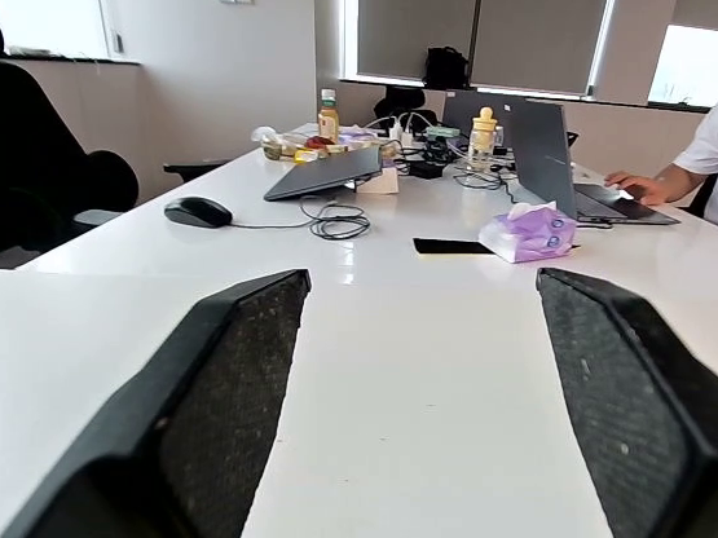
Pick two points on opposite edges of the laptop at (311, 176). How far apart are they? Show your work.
Physical size ≈ 23.4 cm
Edges: (273, 186), (381, 159)
Apparent size = √((381 − 273)² + (186 − 159)²) = 111 px
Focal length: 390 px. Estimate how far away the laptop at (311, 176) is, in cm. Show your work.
Distance = focal length × physical size ÷ apparent size = 390 × 23.4 ÷ 111 = 82.2 cm
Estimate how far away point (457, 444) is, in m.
0.281
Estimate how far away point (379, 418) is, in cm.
29.6
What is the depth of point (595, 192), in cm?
102.3
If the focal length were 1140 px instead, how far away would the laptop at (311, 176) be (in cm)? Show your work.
Distance = focal length × physical size ÷ apparent size = 1140 × 23.4 ÷ 111 = 240.3 cm
